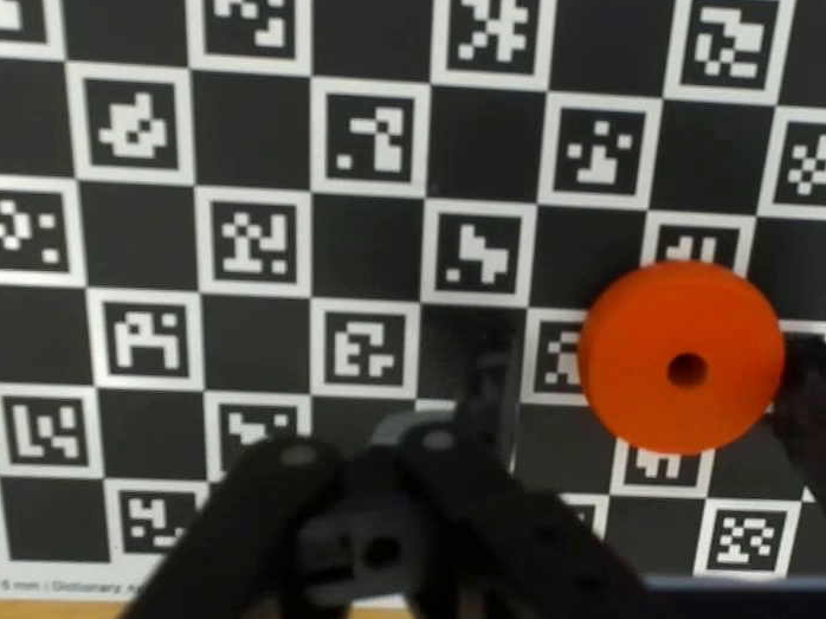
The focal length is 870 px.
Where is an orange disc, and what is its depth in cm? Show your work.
Position in the image: (676, 341)
Edges: (579, 358), (783, 358)
Size in pixels = 783 - 579 = 204 px
True size ≈ 3.7 cm
Depth = focal length · true size / size in pixels = 870 · 3.7 / 204 = 15.8 cm
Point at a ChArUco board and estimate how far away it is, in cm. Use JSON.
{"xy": [13, 229], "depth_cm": 15.2}
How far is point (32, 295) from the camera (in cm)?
15.6
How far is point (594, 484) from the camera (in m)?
0.175
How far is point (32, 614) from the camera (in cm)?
18.6
